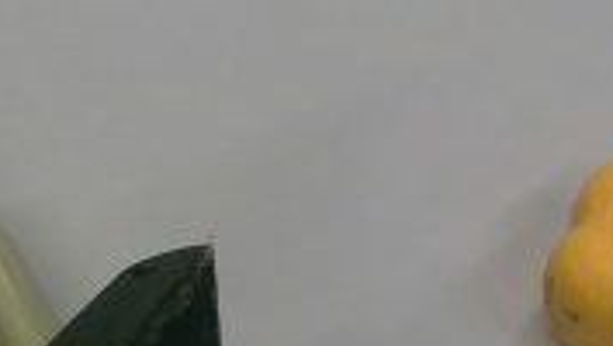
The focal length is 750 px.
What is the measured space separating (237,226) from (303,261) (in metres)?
0.024

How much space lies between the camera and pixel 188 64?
0.276 m

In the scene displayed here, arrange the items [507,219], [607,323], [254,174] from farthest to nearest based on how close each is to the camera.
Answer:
[254,174], [507,219], [607,323]

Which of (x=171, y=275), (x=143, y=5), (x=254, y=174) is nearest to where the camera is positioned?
(x=171, y=275)

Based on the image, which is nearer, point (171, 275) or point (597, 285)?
point (171, 275)

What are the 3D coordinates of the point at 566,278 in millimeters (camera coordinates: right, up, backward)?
(63, -25, -174)

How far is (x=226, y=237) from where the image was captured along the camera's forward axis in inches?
8.94

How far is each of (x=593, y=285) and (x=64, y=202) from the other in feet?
0.524

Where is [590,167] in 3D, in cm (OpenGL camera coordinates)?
(9.0, 0.2, -23.1)

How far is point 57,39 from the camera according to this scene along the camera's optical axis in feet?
0.952

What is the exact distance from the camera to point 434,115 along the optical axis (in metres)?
0.250

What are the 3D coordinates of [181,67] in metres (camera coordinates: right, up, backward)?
(-0.042, 0.036, -0.275)

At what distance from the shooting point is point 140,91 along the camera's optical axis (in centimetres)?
27.0

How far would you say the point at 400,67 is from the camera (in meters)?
0.266

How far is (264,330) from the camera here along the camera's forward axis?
206mm

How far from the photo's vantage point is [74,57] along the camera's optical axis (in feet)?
0.929

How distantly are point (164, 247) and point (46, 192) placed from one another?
0.149ft

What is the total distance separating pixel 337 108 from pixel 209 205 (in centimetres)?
5.5

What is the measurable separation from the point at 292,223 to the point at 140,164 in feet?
0.181

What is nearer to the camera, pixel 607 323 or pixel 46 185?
pixel 607 323

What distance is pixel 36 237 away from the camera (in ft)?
0.767
